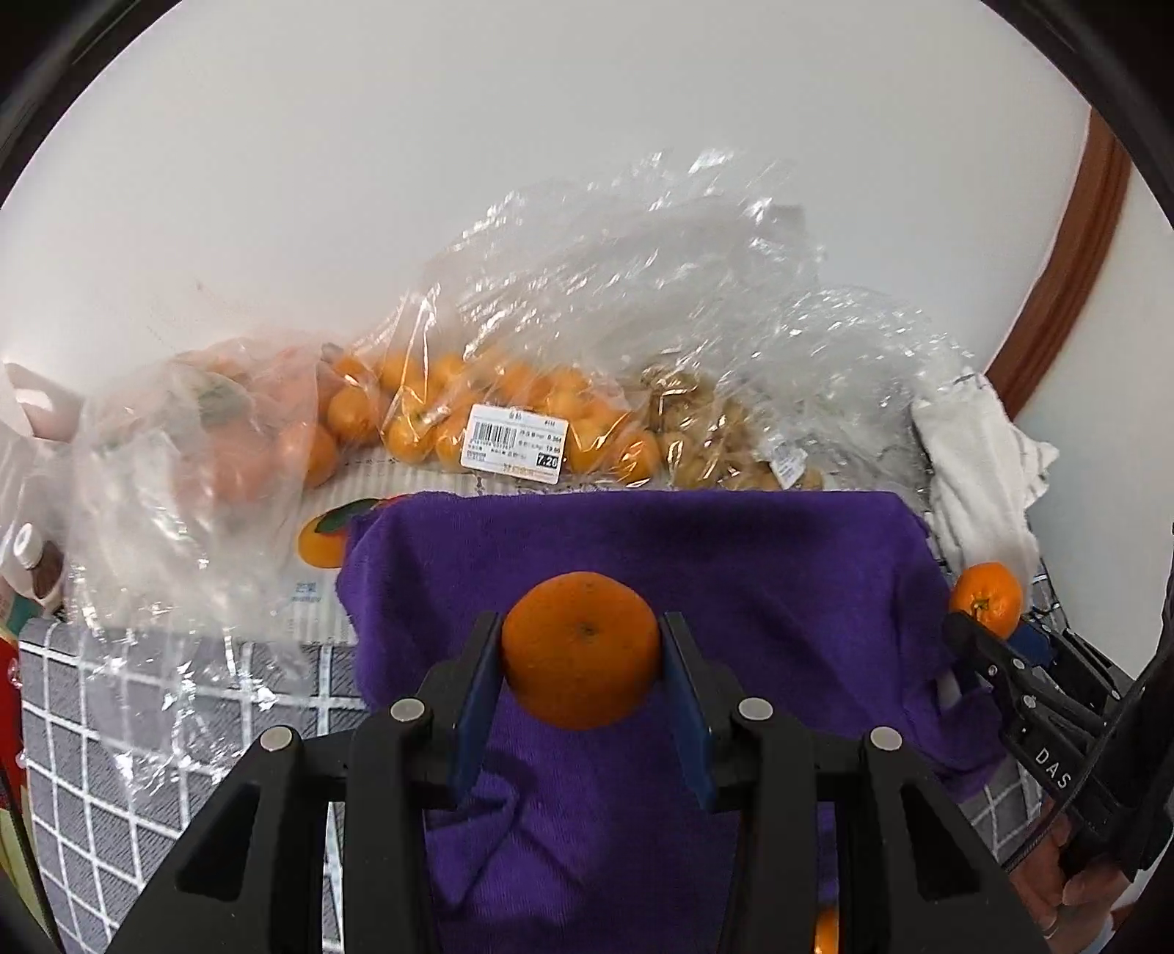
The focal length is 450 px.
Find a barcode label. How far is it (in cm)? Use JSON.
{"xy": [511, 442], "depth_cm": 25.2}
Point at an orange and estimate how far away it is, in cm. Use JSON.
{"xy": [580, 641], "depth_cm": 10.1}
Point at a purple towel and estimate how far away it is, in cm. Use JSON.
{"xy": [580, 842], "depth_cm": 14.9}
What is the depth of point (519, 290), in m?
0.245
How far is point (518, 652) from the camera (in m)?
0.102
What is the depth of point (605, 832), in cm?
15.3
